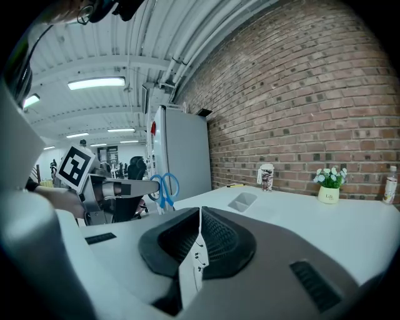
Q1. Estimate the camera's range to the container at column 242, row 201. (in m)
A1. 0.396

Q2. Does the point at column 173, row 120 or the point at column 269, row 98 sit farther from the camera?
A2. point at column 173, row 120

Q3. Is the point at column 280, row 185 nearer the camera than the point at column 155, row 155 is?
A3. yes

Q4. The point at column 278, row 95 and the point at column 224, row 104: which is further from the camera?
A4. point at column 224, row 104

